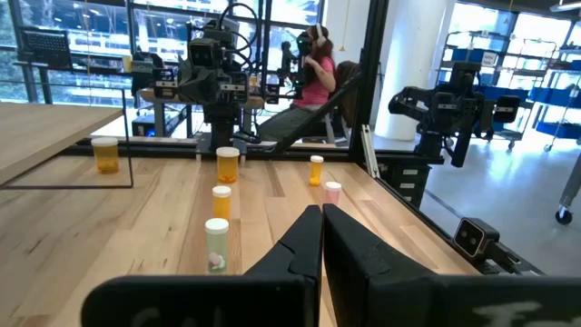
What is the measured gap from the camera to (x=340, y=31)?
167.24 inches

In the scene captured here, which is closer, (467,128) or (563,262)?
(467,128)

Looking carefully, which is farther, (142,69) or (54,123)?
(142,69)

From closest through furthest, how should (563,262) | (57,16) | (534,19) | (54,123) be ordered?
(54,123), (563,262), (57,16), (534,19)

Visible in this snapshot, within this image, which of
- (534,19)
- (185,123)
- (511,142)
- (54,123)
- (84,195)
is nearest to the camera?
(54,123)

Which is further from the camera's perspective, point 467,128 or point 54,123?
point 467,128

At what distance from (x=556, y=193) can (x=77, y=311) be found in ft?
14.007

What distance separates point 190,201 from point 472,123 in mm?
663

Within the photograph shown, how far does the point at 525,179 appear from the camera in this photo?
3538 millimetres

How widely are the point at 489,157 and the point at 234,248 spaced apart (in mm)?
4869

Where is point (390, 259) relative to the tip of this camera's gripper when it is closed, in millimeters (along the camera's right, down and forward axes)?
(11, 2, -45)

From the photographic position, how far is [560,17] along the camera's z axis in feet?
13.966

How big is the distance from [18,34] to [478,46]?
6049 mm

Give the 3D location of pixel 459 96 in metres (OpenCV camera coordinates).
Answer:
(0.411, -0.172, 0.721)

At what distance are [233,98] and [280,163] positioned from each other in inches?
9.77

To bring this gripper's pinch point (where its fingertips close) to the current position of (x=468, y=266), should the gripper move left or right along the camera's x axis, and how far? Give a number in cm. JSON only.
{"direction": "right", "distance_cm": 23.7}

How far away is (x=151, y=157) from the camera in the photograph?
71.3 cm

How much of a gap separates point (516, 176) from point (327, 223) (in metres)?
4.434

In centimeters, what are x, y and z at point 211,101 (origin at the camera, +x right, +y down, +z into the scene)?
(-15.0, -11.9, 54.0)

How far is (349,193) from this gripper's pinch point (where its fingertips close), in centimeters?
52.5

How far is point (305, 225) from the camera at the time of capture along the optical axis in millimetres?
85

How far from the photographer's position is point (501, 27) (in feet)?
14.456

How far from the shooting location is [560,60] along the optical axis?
4.268m

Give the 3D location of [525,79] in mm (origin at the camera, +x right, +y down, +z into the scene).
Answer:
(3571, -1336, 4477)

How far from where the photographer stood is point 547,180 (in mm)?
3563

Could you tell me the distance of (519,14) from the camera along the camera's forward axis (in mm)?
4305

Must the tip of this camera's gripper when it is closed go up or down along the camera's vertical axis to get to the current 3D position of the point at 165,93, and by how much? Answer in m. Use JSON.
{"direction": "up", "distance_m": 0.160}
